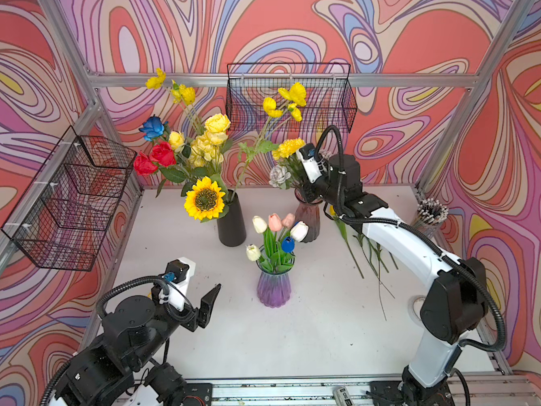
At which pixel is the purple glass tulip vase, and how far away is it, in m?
(273, 291), 0.965 m
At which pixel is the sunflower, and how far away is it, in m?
(204, 202), 0.667 m
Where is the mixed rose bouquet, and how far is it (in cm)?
(177, 159), 70.8 cm
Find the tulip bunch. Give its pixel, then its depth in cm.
(279, 235), 77.8 cm
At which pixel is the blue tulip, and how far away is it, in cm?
(289, 243), 67.6 cm
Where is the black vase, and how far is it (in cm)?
(232, 226), 98.6 cm
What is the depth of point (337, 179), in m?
0.633
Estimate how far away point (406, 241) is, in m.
0.549
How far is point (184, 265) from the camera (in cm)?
52.8
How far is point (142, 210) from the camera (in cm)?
115.7
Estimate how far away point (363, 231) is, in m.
0.619
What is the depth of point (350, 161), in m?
0.635
